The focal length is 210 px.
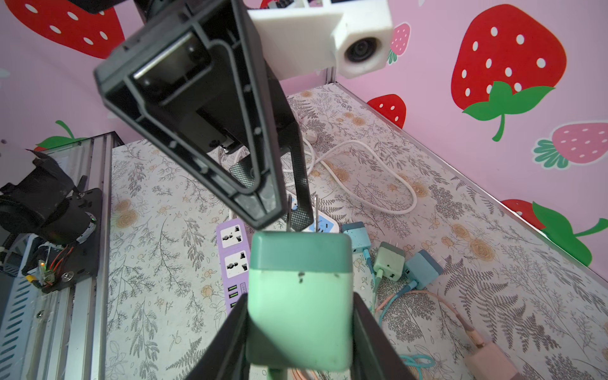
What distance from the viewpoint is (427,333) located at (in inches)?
12.09

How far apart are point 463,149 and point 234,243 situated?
21.48 inches

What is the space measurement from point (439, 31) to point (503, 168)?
0.31 metres

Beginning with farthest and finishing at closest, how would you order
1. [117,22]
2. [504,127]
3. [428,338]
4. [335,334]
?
[117,22], [504,127], [428,338], [335,334]

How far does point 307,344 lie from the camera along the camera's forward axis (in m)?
0.07

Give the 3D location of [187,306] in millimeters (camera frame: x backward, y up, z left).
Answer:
(-331, -174, 175)

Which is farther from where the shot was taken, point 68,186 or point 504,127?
point 504,127

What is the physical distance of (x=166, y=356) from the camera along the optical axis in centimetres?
29.3

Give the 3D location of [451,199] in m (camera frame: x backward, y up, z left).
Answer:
(-0.453, -0.026, -0.321)

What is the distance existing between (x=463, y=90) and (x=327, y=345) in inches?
22.70

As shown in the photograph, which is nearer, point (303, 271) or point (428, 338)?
point (303, 271)

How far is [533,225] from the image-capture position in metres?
0.43

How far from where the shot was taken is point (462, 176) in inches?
19.49

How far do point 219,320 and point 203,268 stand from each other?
0.09m

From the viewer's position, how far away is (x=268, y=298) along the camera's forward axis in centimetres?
7.7

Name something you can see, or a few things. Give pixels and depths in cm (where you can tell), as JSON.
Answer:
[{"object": "teal-blue cube plug", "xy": [357, 235]}, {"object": "blue cube plug", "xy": [422, 268], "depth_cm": 33.9}, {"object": "mint green cube-shaped plastic plug", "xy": [299, 295], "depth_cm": 7.7}]

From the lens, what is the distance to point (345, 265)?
3.09 inches

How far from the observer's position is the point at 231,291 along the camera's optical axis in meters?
0.31
